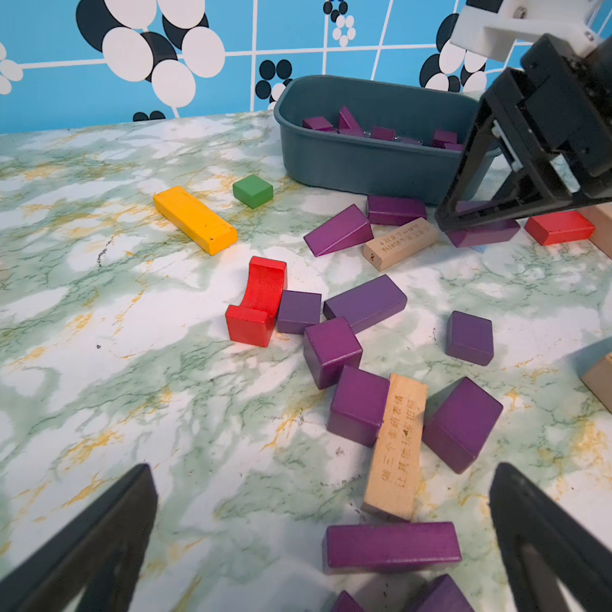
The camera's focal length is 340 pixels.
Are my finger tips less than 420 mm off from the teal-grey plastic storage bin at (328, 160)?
Yes.
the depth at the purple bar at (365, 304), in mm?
I'd estimate 265 mm.
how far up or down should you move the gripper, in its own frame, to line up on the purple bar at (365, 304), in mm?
For the arm to point straight at the purple bar at (365, 304), its up/down shift in the tool frame is 43 mm down.
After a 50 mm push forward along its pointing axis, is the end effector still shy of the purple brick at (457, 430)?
Yes.
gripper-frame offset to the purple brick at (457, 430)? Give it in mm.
The fingertips will meet the purple brick at (457, 430) after a gripper-frame move of 81 mm to the right, 70 mm down and 79 mm forward.
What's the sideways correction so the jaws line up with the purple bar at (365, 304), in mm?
That's 39 mm to the right.
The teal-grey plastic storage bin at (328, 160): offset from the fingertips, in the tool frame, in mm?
Move 13 mm to the right, 37 mm up and 309 mm forward.
